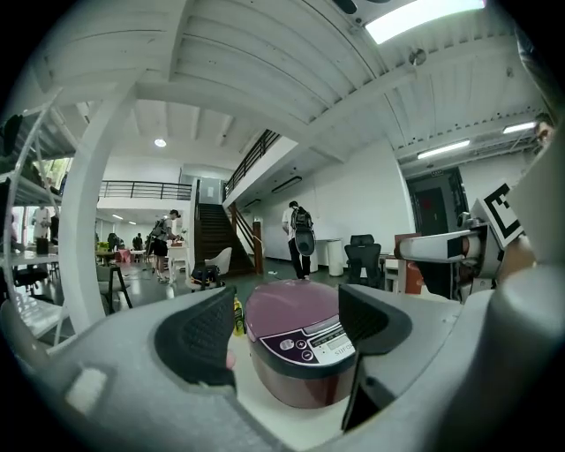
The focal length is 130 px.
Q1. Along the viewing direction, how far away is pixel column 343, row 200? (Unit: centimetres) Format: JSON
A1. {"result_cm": 275.3}

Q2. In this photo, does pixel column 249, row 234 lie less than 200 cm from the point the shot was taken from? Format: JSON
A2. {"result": false}

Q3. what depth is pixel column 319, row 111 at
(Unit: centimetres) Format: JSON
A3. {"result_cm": 156.8}

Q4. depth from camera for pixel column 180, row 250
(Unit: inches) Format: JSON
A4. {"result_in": 94.9}

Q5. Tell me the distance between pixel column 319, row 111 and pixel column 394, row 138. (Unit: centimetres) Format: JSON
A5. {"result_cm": 170.7}

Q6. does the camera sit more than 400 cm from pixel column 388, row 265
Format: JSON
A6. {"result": false}

